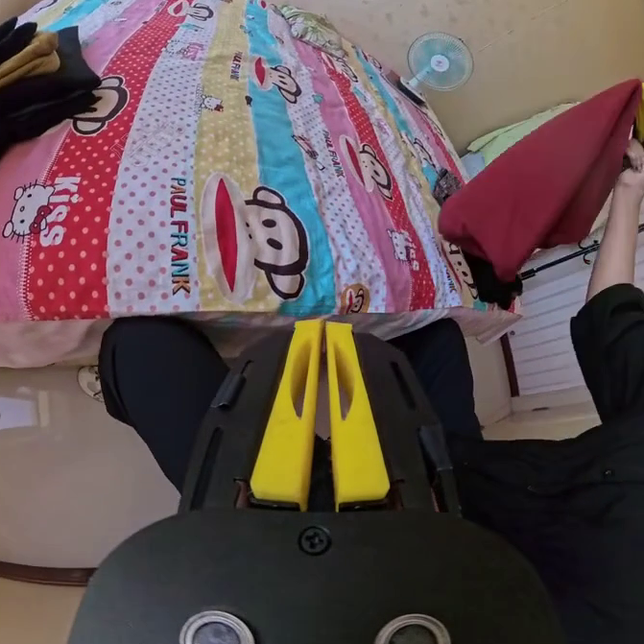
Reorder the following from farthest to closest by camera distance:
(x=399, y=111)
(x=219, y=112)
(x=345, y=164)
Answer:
(x=399, y=111) → (x=345, y=164) → (x=219, y=112)

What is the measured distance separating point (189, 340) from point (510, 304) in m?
1.082

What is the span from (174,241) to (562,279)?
2.875 m

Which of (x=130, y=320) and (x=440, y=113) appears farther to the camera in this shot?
(x=440, y=113)

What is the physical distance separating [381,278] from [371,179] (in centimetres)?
32.3

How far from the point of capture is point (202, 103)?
41.7 centimetres

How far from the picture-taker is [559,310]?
195.7cm

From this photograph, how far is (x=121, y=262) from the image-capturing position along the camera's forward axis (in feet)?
0.919

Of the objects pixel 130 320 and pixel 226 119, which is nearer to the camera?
pixel 130 320

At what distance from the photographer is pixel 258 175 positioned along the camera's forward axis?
0.444 m

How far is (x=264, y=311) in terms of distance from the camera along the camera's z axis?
1.290 feet

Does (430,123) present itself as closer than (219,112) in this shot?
No

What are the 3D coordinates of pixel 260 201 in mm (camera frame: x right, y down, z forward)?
(-104, -204, 426)

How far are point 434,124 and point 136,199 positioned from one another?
169.0 centimetres

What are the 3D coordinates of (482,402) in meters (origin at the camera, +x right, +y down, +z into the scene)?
(1.378, 0.686, 2.023)

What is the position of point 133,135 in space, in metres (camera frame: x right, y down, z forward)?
(-0.309, -0.307, 0.319)

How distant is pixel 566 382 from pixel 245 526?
3.087m

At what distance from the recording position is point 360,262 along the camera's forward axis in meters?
0.496

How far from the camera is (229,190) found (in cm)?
39.4

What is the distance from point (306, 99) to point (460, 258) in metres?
0.702

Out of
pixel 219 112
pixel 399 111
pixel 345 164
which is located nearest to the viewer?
pixel 219 112

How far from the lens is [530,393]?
7.443 ft

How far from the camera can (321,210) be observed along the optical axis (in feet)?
1.631
